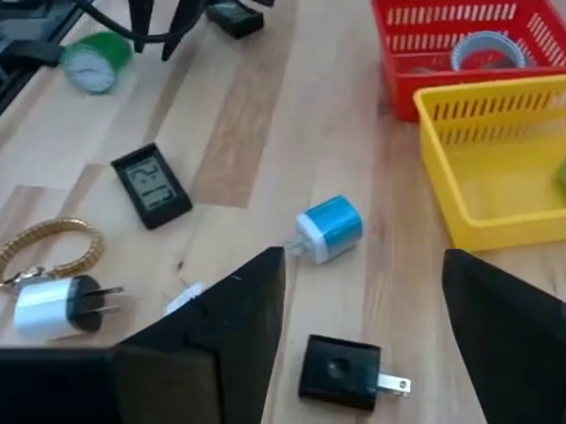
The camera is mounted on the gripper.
Operator: If the gripper swept sideways toward the white plug, which of its sides, left or right, would the gripper reach last, as seen from the camera?
Robot: left
Operator: From the camera's view, which way, left or right, would the white plug need to slide to meet the gripper?
Robot: right
Operator: Viewing this photo on a small screen that starts at the top and scrolls down, which of the black plug block at (344, 373) or the white plug comes into view first?
Robot: the white plug
